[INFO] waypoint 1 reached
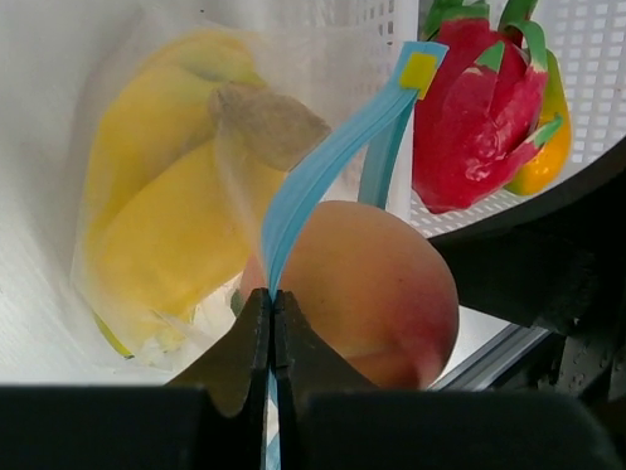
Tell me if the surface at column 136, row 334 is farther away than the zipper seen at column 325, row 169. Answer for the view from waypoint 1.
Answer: Yes.
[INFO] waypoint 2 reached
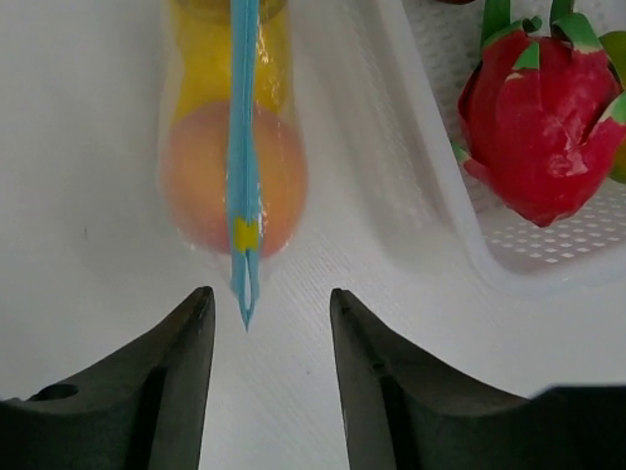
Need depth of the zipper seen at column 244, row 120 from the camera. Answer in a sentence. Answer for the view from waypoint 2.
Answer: It's 19.6 centimeters away.
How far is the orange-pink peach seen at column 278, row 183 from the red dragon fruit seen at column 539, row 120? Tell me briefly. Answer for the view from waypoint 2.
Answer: Roughly 16.7 centimeters in a straight line.
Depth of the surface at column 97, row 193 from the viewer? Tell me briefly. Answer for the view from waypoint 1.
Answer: Approximately 23.2 centimeters.
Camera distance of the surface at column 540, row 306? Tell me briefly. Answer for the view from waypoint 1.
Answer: Approximately 19.3 centimeters.
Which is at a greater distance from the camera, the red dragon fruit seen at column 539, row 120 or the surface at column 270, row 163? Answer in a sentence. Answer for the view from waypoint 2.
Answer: That would be the red dragon fruit seen at column 539, row 120.
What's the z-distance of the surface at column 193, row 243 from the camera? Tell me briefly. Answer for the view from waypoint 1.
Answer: Estimated at 21.5 centimeters.
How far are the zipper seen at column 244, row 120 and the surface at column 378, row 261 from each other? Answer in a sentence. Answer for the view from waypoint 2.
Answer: They're about 19.8 centimeters apart.
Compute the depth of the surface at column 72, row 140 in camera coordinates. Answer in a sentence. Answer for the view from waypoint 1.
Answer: It's roughly 26.4 centimeters from the lens.
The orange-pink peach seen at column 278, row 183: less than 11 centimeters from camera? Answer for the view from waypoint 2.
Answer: No.
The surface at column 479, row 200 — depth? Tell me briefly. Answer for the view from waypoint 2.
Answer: Somewhere near 37.7 centimeters.
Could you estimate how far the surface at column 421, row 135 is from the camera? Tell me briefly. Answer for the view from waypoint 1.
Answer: About 31.0 centimeters.
